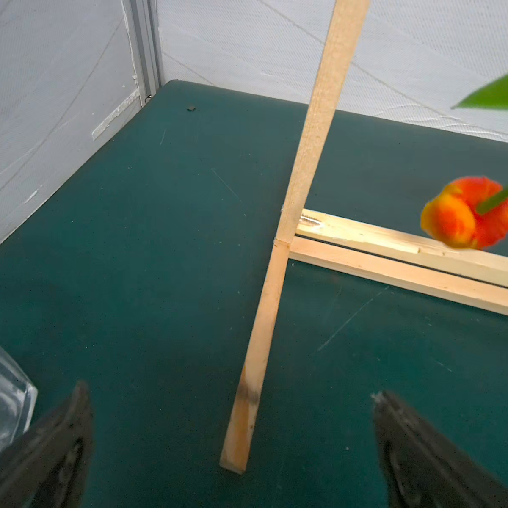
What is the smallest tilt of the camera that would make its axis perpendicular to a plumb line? 51 deg
